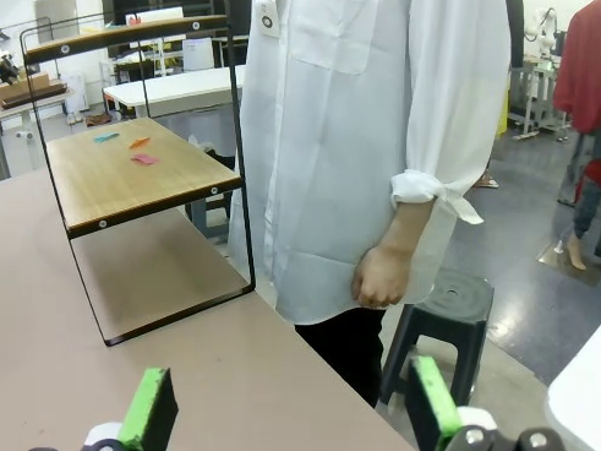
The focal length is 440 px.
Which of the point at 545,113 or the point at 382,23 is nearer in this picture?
the point at 382,23

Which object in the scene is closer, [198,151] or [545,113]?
[198,151]

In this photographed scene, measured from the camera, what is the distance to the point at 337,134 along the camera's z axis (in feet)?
2.074

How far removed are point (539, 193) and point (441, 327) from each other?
207.1 centimetres

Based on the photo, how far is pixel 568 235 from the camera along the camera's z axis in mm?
2060

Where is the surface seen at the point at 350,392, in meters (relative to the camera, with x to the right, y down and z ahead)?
(0.053, 0.168, 0.423)

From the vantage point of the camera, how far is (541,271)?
1.940 metres

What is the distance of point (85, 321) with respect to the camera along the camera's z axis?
0.517 m

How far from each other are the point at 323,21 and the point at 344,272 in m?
0.399

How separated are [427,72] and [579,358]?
1.343ft

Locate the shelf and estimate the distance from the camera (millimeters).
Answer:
[143, 175], 519 millimeters

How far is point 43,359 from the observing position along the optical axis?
451mm

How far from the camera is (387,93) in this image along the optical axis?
58.8 centimetres

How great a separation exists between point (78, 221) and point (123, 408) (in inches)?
7.82

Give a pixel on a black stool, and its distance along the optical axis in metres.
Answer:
(437, 310), 1.194 metres

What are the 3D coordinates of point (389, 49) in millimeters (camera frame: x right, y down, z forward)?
(124, -239, 561)

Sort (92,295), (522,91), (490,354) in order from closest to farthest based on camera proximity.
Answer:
(92,295), (490,354), (522,91)

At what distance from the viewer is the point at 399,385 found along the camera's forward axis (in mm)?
1318

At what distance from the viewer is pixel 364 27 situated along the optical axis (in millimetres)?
554
